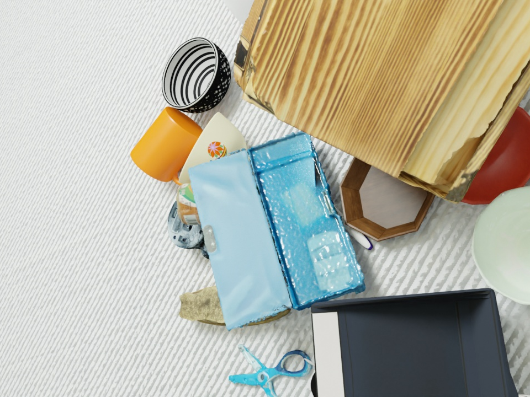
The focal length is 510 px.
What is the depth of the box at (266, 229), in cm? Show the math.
Edge pixels: (251, 147), (299, 310)
Real span across the line of sight ≈ 21.3 cm
Span in pixels = √((299 − 251)² + (310 − 147)²) = 170 px
Distance from the camera = focal length × real span ÷ span in pixels = 510 × 21.3 ÷ 170 = 63.9 cm
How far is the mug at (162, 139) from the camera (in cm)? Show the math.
Edge pixels: (188, 116), (146, 174)
Real span across the line of sight ≈ 11.4 cm
Span in pixels = √((188 − 146)² + (174 − 116)²) = 72 px
Distance from the camera = focal length × real span ÷ span in pixels = 510 × 11.4 ÷ 72 = 80.8 cm
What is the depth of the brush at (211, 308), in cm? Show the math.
Edge pixels: (179, 296), (284, 315)
Real span across the line of sight ≈ 14.9 cm
Span in pixels = √((284 − 179)² + (315 − 296)²) = 107 px
Distance from the camera = focal length × real span ÷ span in pixels = 510 × 14.9 ÷ 107 = 71.0 cm
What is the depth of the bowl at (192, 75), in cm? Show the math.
Edge pixels: (197, 37), (197, 113)
Real span across the line of sight ≈ 12.3 cm
Span in pixels = 113 − 37 = 76 px
Distance from the camera = focal length × real span ÷ span in pixels = 510 × 12.3 ÷ 76 = 82.5 cm
